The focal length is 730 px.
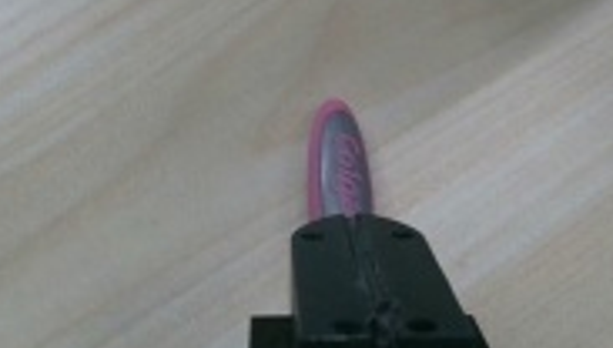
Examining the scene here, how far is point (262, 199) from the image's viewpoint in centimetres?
15.5

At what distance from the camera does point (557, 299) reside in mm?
143

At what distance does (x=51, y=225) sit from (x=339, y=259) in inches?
3.28

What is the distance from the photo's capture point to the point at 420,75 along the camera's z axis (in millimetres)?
168

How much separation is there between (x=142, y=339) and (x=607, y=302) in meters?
0.092

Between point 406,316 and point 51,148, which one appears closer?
point 406,316

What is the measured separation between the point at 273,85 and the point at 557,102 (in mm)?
64

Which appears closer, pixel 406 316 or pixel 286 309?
pixel 406 316

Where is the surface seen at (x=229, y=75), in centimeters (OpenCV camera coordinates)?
(-1.8, -2.3, 17.0)

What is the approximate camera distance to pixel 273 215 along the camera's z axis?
15.3cm

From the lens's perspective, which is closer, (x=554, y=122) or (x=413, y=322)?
(x=413, y=322)

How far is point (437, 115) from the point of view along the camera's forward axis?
0.536 ft

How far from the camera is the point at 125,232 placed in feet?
0.500

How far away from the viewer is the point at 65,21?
17.9 cm

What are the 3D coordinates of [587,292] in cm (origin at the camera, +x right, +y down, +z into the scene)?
(5.6, 2.4, 14.3)

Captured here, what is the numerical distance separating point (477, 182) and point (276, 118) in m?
0.046

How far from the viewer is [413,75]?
169 millimetres

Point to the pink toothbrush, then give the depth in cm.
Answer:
[336, 165], 15.3 cm
